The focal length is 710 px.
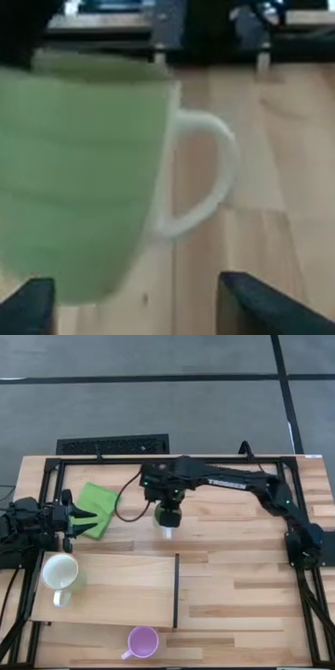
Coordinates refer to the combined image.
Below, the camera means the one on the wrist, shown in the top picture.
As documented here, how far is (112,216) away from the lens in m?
0.296

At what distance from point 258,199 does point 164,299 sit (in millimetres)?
135

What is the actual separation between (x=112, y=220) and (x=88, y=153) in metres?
0.033

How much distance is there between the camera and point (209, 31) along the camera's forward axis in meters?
0.767

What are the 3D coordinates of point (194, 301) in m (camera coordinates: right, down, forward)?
(0.014, 0.079, 0.420)

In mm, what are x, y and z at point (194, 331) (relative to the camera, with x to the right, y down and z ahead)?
(14, 92, 397)

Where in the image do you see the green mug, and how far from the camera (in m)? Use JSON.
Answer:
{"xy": [72, 188], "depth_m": 0.286}

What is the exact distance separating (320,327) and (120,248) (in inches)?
8.72

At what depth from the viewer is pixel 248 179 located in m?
0.551

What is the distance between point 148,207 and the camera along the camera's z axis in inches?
12.15

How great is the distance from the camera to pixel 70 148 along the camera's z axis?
0.919ft

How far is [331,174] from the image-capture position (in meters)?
0.560

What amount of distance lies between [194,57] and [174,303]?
0.401 metres

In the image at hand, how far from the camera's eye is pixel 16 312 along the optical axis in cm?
8.9

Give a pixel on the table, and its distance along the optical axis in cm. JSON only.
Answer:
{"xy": [279, 144], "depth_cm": 60.5}

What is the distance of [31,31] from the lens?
293 mm
